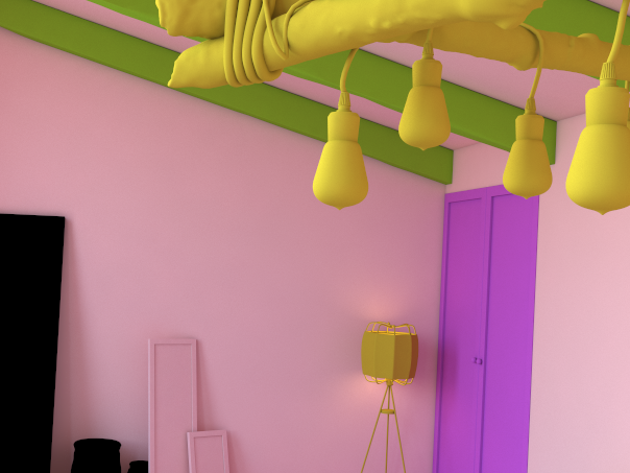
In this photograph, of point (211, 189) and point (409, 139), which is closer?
point (409, 139)

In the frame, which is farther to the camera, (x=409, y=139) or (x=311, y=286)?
(x=311, y=286)

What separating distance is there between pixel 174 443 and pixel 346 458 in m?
1.48

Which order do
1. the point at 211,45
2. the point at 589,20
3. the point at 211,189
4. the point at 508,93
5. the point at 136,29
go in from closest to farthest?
the point at 211,45, the point at 589,20, the point at 508,93, the point at 136,29, the point at 211,189

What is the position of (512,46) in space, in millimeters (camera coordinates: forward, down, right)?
(1985, -399, 413)

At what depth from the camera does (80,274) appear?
7.24m

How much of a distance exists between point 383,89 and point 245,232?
7.02 feet

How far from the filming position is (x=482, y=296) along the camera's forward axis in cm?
712

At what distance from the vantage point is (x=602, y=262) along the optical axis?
555cm

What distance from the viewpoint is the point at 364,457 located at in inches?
306

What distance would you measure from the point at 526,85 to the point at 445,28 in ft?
12.7

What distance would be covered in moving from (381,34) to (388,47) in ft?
13.7

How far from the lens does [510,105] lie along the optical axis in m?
6.10

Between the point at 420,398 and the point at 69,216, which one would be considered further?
the point at 420,398

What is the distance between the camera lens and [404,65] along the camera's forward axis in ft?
19.5

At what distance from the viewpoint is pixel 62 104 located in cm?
722

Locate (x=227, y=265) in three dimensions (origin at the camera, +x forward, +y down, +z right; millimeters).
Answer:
(7518, 239, -712)

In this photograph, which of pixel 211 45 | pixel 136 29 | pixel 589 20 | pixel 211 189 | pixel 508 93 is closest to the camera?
pixel 211 45

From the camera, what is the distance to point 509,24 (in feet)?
4.73

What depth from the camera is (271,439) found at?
24.9ft

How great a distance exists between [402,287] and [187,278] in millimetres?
1820

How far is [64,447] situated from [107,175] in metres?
2.18

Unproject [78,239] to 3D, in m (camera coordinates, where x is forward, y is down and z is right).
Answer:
(7.23, 0.02, -1.88)
